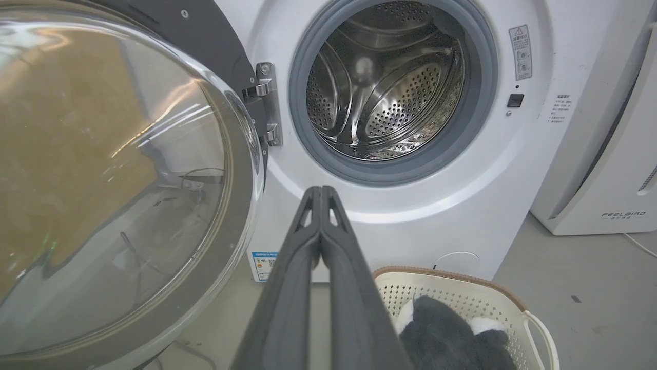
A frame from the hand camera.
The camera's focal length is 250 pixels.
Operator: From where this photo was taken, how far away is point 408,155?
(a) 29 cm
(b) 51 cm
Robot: (b)
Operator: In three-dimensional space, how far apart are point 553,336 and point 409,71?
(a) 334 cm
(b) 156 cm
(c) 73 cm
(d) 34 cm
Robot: (c)
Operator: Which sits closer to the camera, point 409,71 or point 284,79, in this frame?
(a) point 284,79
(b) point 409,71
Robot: (a)
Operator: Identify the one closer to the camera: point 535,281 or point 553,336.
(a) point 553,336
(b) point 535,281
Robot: (a)
